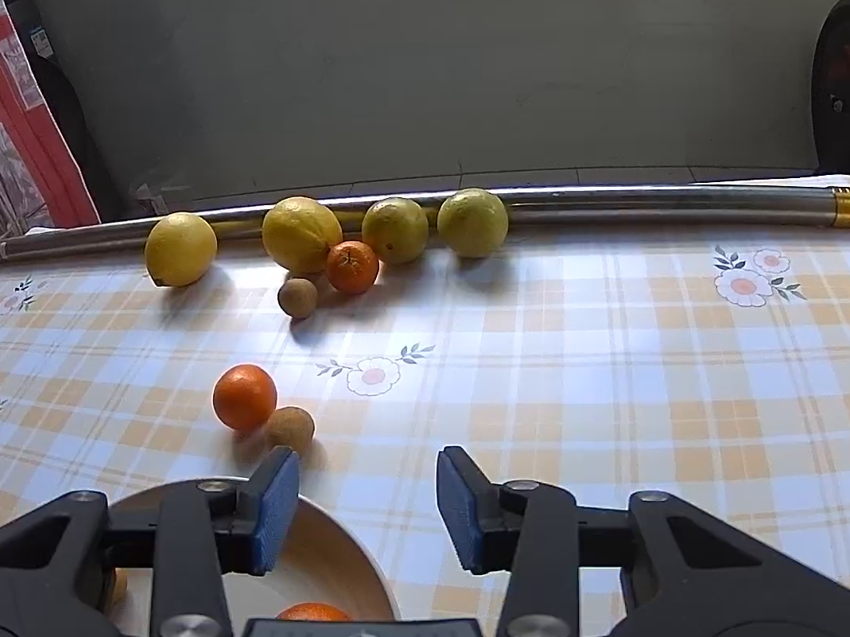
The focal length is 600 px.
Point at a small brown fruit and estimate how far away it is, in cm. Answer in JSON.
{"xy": [290, 429], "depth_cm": 29.8}
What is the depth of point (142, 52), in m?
1.451
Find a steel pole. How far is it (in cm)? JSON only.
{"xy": [646, 203], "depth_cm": 37.9}
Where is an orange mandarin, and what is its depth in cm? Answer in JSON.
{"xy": [244, 398], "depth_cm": 31.3}
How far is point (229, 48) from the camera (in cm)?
139.8
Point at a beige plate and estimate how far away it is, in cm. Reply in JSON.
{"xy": [347, 553], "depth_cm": 23.1}
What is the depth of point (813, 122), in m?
0.980
